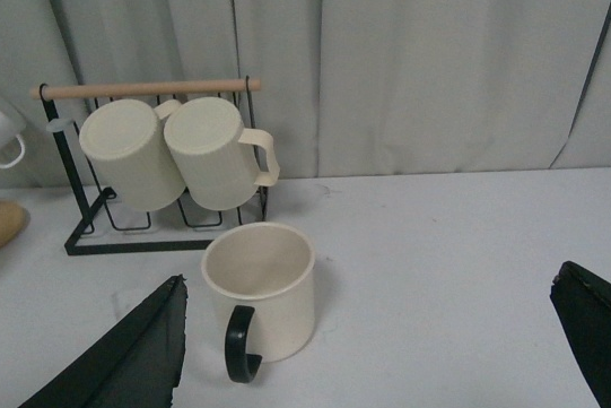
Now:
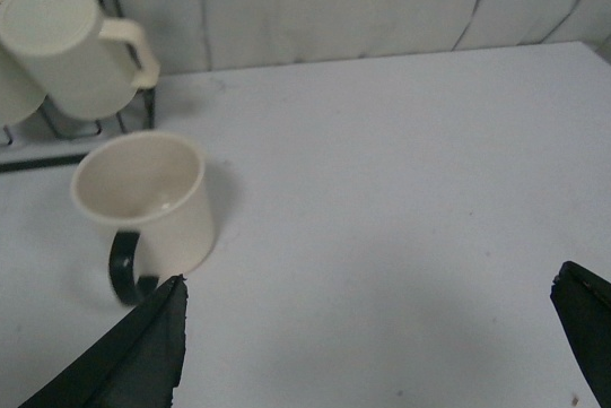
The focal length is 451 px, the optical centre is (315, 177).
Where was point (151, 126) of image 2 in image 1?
[265, 220]
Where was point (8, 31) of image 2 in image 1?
[172, 134]
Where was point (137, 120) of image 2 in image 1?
[251, 216]
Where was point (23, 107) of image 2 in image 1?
[166, 197]
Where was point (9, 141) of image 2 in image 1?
[148, 225]
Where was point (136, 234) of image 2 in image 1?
[251, 309]
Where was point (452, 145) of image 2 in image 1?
[552, 259]
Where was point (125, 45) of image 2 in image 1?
[254, 150]
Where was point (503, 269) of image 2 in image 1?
out of view
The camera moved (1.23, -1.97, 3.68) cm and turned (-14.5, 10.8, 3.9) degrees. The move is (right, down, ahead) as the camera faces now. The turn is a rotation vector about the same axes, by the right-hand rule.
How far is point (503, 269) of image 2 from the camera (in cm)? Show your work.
In image 1: out of view, so can't triangulate
Depth by eye: about 38.0 cm
